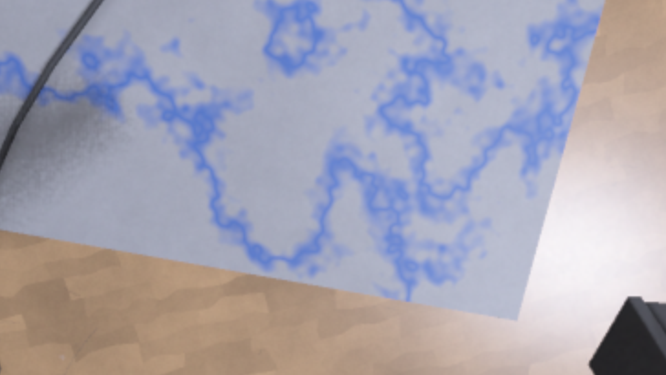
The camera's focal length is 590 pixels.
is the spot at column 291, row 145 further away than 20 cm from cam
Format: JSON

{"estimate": true}

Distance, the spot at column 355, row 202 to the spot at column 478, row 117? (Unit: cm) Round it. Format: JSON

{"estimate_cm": 7}

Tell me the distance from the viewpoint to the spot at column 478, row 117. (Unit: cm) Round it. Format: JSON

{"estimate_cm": 28}

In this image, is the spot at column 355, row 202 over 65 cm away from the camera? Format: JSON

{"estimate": false}

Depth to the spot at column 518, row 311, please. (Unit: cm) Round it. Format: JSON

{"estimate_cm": 29}

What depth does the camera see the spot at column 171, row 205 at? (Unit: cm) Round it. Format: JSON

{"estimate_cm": 26}

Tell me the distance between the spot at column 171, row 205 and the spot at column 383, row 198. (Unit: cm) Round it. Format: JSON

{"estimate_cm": 10}

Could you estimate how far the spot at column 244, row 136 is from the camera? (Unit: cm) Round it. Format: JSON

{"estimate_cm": 26}

